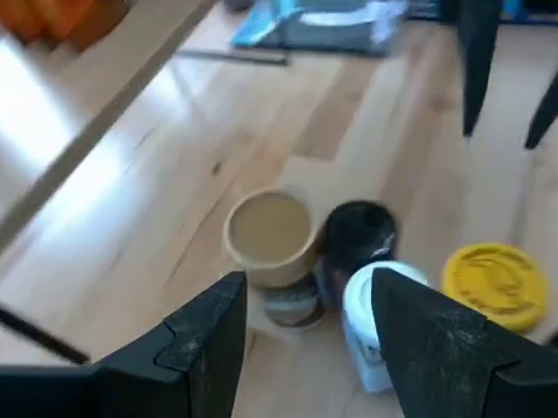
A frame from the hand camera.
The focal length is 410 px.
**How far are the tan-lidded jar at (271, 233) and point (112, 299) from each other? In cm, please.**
20.3 cm

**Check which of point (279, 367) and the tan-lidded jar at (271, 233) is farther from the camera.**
Point (279, 367)

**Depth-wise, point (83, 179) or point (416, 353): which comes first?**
Point (416, 353)

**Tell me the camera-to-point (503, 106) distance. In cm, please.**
41.3 cm

